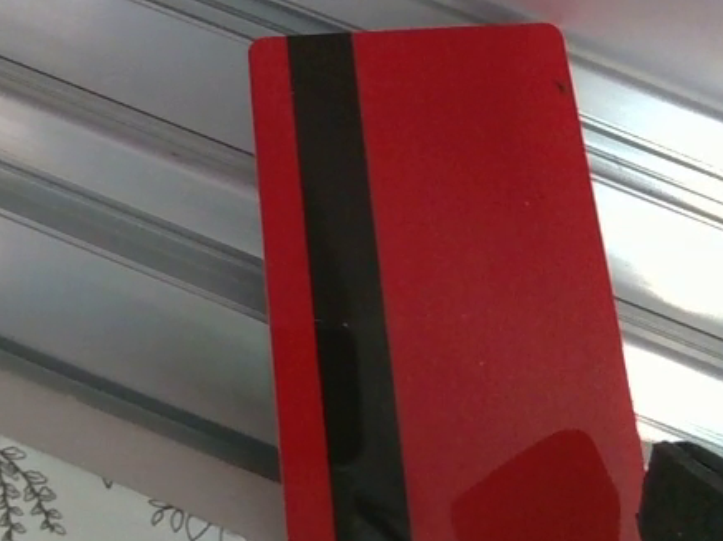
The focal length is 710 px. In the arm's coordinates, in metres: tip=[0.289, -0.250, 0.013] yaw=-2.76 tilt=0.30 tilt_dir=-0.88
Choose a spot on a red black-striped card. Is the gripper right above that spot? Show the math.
Red black-striped card: at (464, 452)
Spot straight below the gripper: (323, 456)
Error right in the image ≈ 0.020 m
Error up in the image ≈ -0.001 m
Image right, in the arm's axes = (cos(yaw), sin(yaw)) = (cos(-2.76), sin(-2.76)) = (-0.928, -0.372)
Image up, in the arm's axes = (-sin(yaw), cos(yaw)) = (0.372, -0.928)
Move = error right × image right + error up × image up = 0.020 × (-0.928, -0.372) + (-0.001) × (0.372, -0.928) = (-0.019, -0.007) m
New position = tip + move = (0.289, -0.250) + (-0.019, -0.007) = (0.270, -0.257) m
Distance to move = √((-0.019)² + (-0.007)²) = 0.02025 m
Lined up (within 0.02 m)? 0.02025 ≥ 0.02, so no
